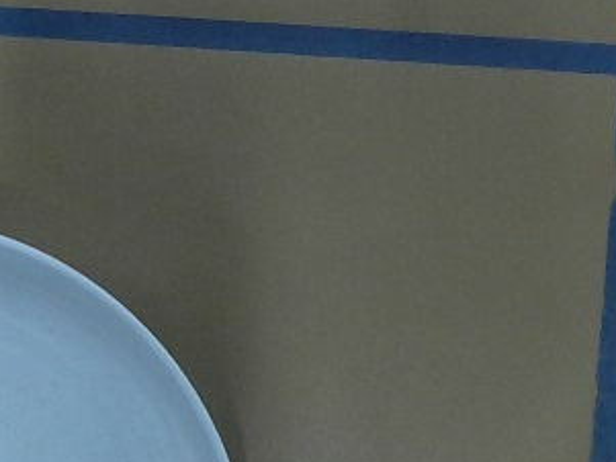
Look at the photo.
- Give the 3D distance separating the point at (35,93) and the point at (504,426). A rough figure will do. Don't use digits.
- twenty centimetres
- i need the depth for the point at (256,395)
A rough figure will do. Don't use digits.
- thirty-three centimetres
- Estimate depth: the point at (99,180). A rough figure will do. Don't use digits.
- thirty-two centimetres
- Distance, the point at (89,158) to the point at (449,366)? A rough figure will do. Don't use digits.
- fourteen centimetres
- Please tell me the depth of the point at (586,458) as seen from the camera. A rough figure will do. Don't use digits.
- thirty-four centimetres
- What's the camera depth reading for the point at (449,366)? A rough figure will do. Don't use digits.
- thirty-three centimetres
